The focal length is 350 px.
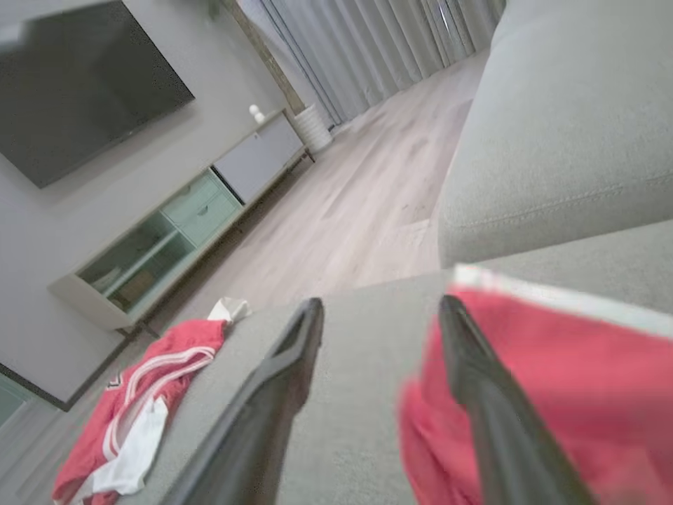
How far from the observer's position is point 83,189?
6.965ft

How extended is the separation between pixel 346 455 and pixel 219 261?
7.450 feet

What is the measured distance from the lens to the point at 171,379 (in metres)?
0.453

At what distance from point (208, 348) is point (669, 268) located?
511mm

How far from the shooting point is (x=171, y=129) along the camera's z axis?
8.488ft

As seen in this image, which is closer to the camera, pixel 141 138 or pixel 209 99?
pixel 141 138

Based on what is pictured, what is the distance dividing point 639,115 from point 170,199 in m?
2.130

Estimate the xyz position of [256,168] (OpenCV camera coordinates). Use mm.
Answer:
(-558, -586, 2578)

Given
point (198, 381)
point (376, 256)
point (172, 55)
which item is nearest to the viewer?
point (198, 381)

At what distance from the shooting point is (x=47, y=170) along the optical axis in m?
1.926

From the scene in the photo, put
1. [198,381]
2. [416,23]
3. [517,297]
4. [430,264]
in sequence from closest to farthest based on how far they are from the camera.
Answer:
[517,297]
[198,381]
[430,264]
[416,23]

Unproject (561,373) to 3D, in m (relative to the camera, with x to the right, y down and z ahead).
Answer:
(0.122, 0.065, 0.169)

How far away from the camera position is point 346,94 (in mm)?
3710

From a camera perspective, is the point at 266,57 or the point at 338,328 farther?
the point at 266,57

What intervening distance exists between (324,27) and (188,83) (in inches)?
57.51

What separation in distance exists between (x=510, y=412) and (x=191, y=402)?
1.423ft

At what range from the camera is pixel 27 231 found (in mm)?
1897

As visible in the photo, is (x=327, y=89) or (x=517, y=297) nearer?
(x=517, y=297)

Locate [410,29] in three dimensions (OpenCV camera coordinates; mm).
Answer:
(654, -1954, 3109)

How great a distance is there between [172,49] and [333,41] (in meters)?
1.480

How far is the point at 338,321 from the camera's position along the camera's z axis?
0.372 metres

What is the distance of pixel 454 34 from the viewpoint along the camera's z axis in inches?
117.28

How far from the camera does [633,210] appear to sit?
1.099ft
